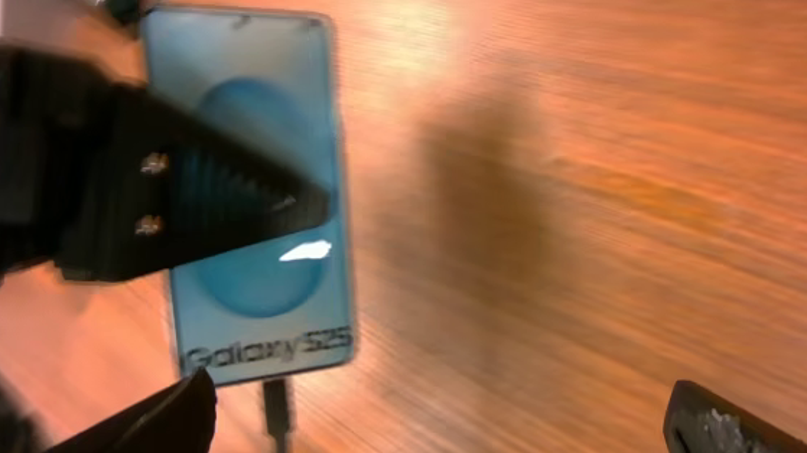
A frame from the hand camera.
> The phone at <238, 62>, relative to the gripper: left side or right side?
left
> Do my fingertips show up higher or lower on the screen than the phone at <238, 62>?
lower
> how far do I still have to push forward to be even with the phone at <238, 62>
11 centimeters
